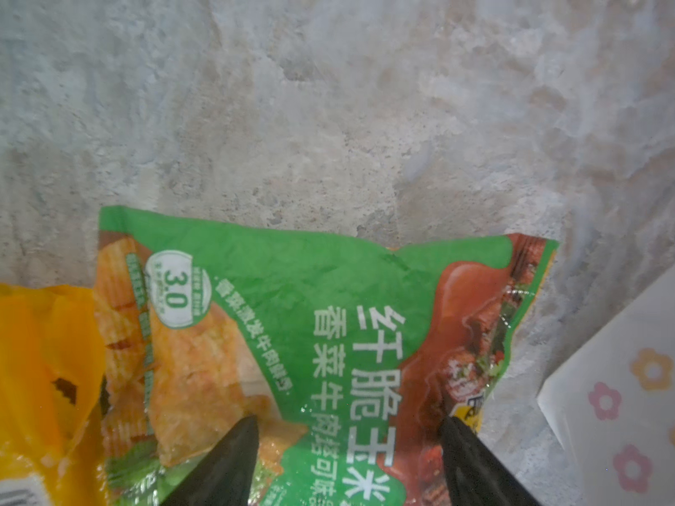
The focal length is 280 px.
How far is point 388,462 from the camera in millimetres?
87

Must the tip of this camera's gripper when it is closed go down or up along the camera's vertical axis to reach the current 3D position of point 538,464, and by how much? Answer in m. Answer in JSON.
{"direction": "down", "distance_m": 0.046}

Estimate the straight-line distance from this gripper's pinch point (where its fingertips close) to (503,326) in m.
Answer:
0.06

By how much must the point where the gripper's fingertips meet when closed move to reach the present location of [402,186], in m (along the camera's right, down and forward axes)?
(0.023, -0.081, 0.025)

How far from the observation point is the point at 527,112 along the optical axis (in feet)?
0.39

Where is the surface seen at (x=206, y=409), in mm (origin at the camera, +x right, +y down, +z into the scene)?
(-39, 44, 85)

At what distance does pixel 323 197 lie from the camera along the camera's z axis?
11.5 centimetres

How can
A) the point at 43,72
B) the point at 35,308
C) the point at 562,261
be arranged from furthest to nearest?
the point at 562,261 > the point at 43,72 > the point at 35,308

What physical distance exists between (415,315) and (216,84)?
104 mm

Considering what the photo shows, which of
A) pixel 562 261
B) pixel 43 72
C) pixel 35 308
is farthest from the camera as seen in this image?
pixel 562 261

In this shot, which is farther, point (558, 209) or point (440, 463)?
point (558, 209)

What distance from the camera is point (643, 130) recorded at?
0.399ft

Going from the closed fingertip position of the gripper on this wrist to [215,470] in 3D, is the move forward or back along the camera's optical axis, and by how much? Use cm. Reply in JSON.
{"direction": "back", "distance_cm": 2.5}

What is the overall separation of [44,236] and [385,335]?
127 mm

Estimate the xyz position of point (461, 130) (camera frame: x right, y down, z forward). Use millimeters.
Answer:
(51, -47, 116)

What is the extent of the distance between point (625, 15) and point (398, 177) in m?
0.11

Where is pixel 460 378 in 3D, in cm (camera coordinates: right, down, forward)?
(4.0, 3.8, 8.8)

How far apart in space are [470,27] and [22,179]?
0.17 metres

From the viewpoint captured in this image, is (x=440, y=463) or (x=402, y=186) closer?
(x=440, y=463)

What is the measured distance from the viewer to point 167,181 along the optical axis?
0.11 meters

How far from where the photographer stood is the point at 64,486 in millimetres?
81

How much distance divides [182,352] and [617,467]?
0.15m

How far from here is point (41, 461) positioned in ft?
0.25

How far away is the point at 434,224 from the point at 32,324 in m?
0.13

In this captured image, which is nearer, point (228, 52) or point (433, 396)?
point (433, 396)

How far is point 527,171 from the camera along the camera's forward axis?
120 mm

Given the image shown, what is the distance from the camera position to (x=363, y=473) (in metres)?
0.09
